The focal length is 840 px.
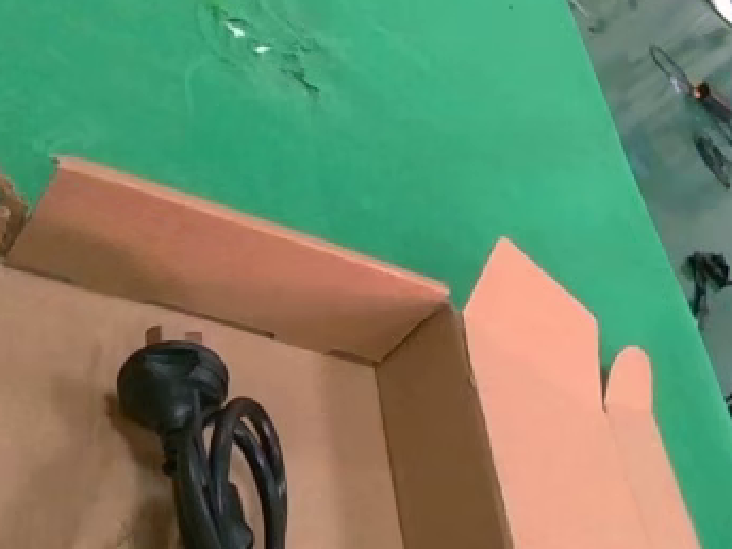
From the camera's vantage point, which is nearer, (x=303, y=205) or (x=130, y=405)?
(x=130, y=405)

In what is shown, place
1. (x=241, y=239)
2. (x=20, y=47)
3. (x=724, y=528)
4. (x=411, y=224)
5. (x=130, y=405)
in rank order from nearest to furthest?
(x=130, y=405) < (x=241, y=239) < (x=20, y=47) < (x=411, y=224) < (x=724, y=528)

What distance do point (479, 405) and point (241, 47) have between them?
235 millimetres

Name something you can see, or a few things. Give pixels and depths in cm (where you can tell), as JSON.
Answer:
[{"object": "box floor", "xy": [22, 405], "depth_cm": 26.6}, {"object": "cord", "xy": [205, 469]}]

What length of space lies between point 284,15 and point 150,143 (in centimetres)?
16.2

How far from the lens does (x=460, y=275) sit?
0.472 m

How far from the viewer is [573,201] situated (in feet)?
2.006

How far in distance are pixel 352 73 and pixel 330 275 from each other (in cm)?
21.3

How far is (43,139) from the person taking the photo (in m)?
0.331

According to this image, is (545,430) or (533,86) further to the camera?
(533,86)

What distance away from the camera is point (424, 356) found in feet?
1.196

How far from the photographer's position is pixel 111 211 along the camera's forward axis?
0.909ft

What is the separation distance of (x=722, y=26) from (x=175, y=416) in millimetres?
5118

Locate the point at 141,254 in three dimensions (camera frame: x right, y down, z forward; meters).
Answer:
(-0.081, -0.007, 0.297)

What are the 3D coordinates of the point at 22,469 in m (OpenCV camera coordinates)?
(-0.108, 0.061, 0.256)

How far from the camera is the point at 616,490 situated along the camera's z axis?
0.444 meters

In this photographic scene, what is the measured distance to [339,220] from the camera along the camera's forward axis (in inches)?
16.82

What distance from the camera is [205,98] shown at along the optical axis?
408mm
